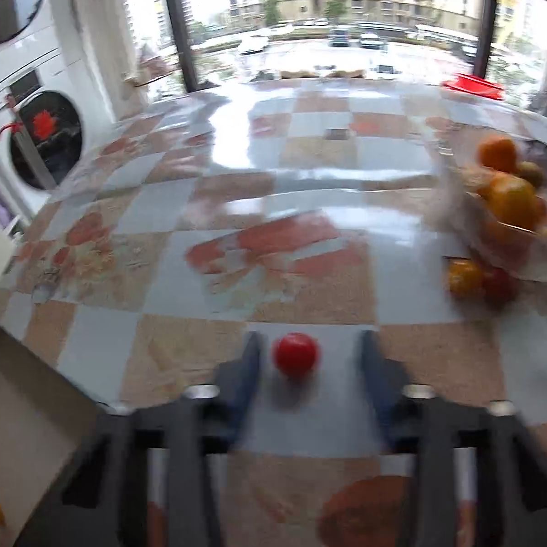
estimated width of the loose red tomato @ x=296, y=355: 2.0 cm.
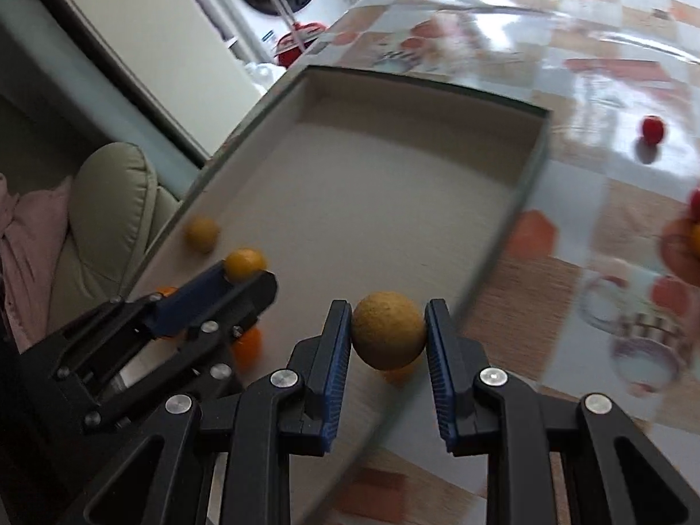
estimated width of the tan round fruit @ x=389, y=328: 2.6 cm.
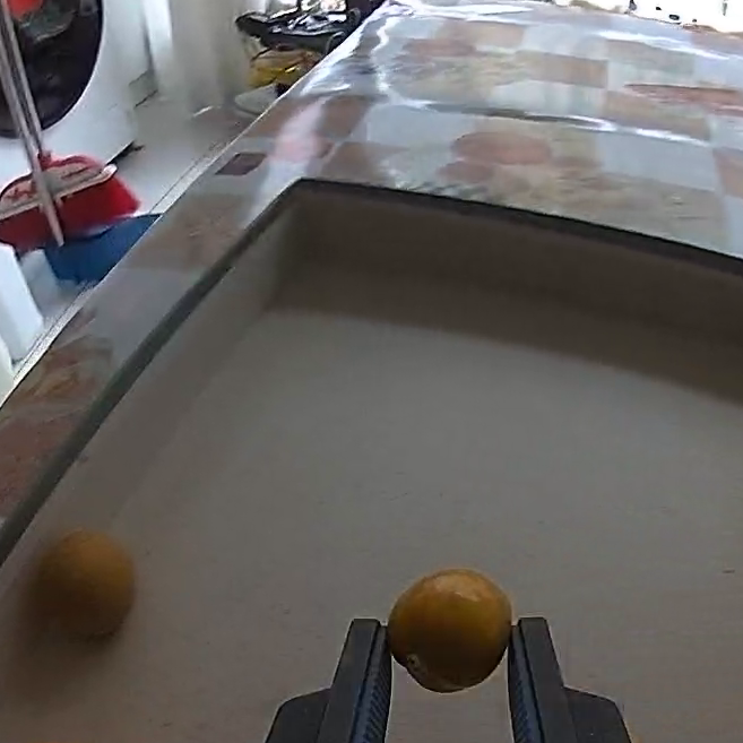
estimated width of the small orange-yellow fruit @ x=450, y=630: 2.1 cm.
